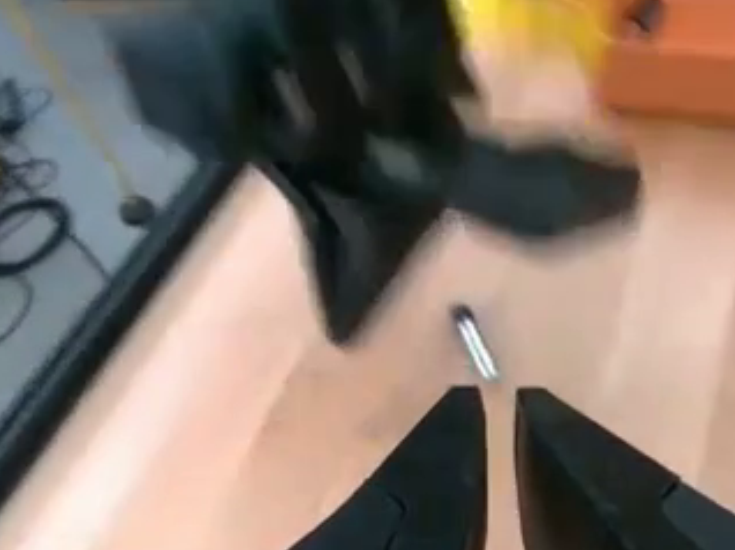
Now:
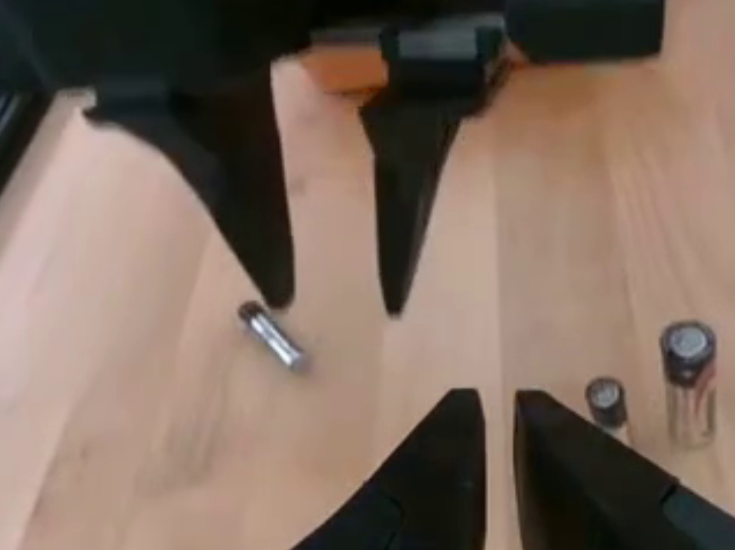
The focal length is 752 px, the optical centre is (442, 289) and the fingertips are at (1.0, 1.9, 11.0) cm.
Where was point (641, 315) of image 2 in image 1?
out of view
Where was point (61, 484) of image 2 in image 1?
[289, 414]
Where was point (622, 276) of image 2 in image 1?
out of view
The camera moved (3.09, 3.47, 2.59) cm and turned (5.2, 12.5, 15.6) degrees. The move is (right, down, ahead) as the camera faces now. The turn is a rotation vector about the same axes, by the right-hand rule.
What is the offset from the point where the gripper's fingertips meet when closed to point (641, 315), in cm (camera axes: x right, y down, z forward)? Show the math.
In image 1: out of view, so can't triangulate
Estimated depth ~ 26.5 cm
Right of the camera = (x - centre x) * depth / focal length = (641 - 442) * 26.5 / 752 = 7.0 cm
Down from the camera = (y - centre y) * depth / focal length = (315 - 289) * 26.5 / 752 = 0.9 cm
From the fingertips = (right, down, depth) - fingertips = (7.0, 0.9, 26.5) - (1.0, 1.9, 11.0) = (6.0, -1.0, 15.5) cm
Between the fingers? no
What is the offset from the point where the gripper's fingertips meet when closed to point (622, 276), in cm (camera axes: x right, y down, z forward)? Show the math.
In image 1: out of view, so can't triangulate
Estimated depth ~ 27.7 cm
Right of the camera = (x - centre x) * depth / focal length = (622 - 442) * 27.7 / 752 = 6.6 cm
Down from the camera = (y - centre y) * depth / focal length = (276 - 289) * 27.7 / 752 = -0.5 cm
From the fingertips = (right, down, depth) - fingertips = (6.6, -0.5, 27.7) - (1.0, 1.9, 11.0) = (5.6, -2.4, 16.7) cm
Between the fingers? no
